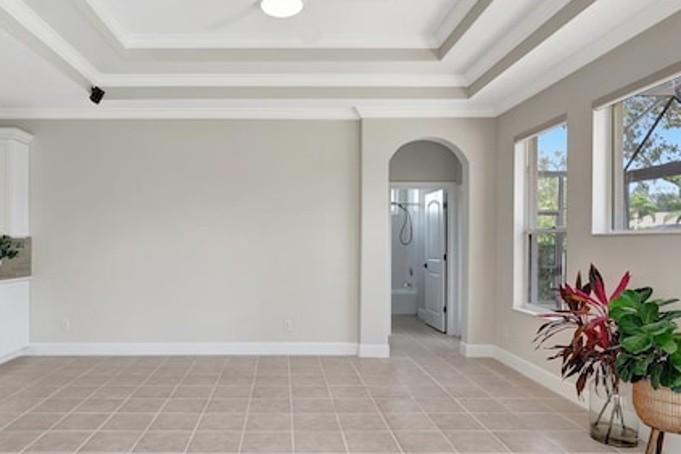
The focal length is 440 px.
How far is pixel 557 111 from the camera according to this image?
416 centimetres

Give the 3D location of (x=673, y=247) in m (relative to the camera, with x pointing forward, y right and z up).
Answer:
(2.96, 2.00, -0.13)

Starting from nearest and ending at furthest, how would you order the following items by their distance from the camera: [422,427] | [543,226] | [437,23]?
[422,427]
[437,23]
[543,226]

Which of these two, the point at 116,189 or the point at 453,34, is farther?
the point at 116,189

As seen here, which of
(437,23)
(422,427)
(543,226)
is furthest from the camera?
(543,226)

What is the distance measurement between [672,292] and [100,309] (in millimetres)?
5052

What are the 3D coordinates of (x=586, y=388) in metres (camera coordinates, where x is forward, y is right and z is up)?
(3.66, 1.89, -1.28)

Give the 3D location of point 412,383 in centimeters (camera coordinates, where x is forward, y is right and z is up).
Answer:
(408, 63, -145)

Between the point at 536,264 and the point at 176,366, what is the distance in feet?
12.6

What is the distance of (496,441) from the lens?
2.95 m

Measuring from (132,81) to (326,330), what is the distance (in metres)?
3.39

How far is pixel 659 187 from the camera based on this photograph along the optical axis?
3.25 metres

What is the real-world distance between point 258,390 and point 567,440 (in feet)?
7.56

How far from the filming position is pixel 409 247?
854 cm

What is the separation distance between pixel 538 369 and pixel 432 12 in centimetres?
329

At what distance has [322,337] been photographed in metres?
4.96

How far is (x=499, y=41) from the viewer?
391cm

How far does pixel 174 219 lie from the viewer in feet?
15.7

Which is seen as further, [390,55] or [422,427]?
[390,55]

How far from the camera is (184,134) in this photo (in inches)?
190

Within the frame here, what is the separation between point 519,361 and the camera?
181 inches

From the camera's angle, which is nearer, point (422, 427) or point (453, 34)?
point (422, 427)

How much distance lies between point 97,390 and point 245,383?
1.30 m
